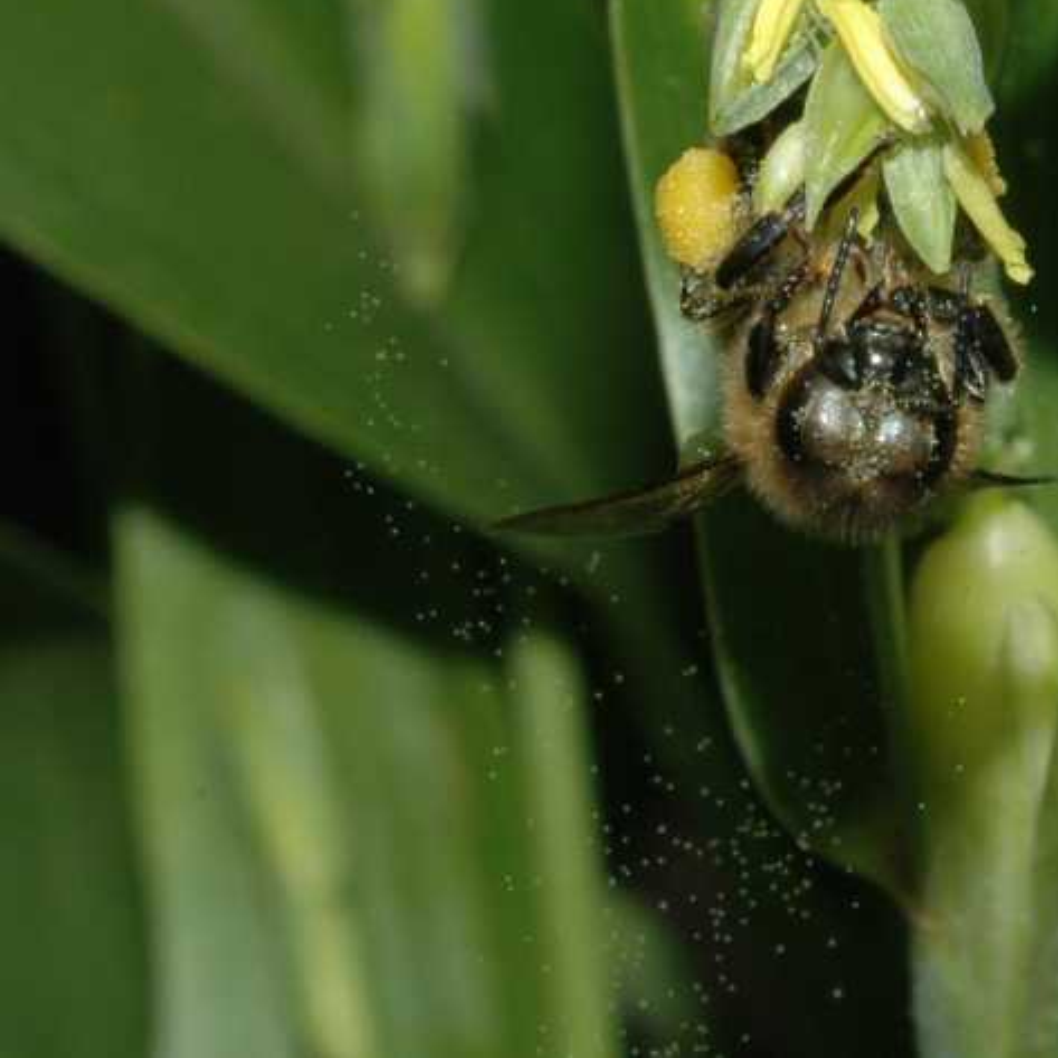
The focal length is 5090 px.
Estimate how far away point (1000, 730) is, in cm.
11.7
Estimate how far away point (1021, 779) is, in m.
0.117
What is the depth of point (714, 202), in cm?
10.9
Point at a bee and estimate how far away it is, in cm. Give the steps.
Pixel: (826, 385)
Endpoints: (504, 529), (978, 296)
Apparent size = sqrt((978 - 504)^2 + (529 - 296)^2) = 528 px
True size: about 1.1 cm
Distance from the camera = focal length * true size / apparent size = 5090 * 1.1 / 528 = 10.6 cm
